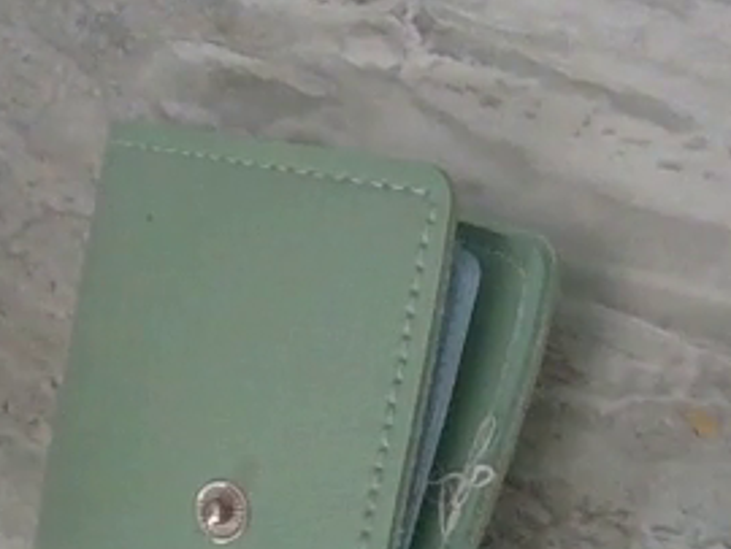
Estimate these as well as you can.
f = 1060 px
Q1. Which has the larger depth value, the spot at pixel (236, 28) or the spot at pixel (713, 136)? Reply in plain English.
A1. The spot at pixel (236, 28), I'd say.

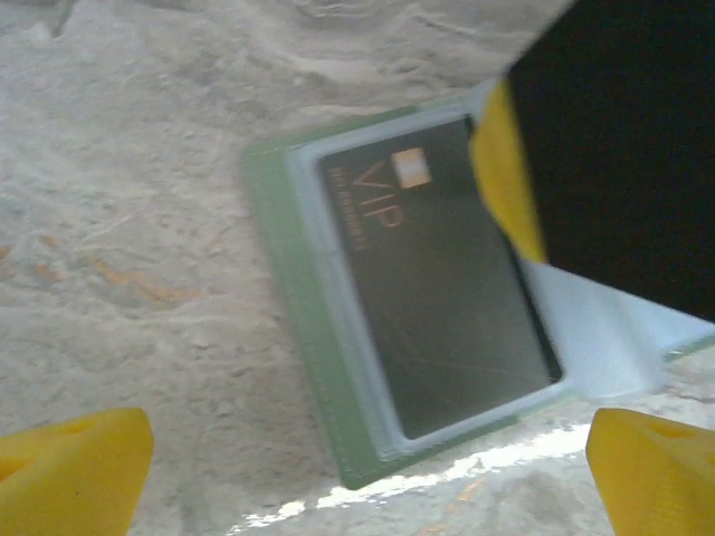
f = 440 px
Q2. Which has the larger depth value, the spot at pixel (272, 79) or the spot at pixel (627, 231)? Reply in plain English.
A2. The spot at pixel (272, 79), I'd say.

